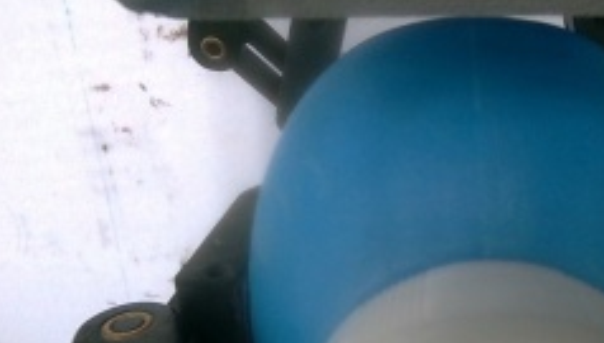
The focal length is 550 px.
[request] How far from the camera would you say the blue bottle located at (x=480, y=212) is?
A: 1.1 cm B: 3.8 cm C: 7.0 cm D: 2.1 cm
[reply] C: 7.0 cm
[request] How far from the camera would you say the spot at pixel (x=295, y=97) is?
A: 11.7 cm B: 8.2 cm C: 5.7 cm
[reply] A: 11.7 cm
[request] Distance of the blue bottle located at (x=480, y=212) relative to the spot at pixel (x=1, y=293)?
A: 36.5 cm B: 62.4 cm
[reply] A: 36.5 cm
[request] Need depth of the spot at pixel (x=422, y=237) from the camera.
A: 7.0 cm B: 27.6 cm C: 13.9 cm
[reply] A: 7.0 cm
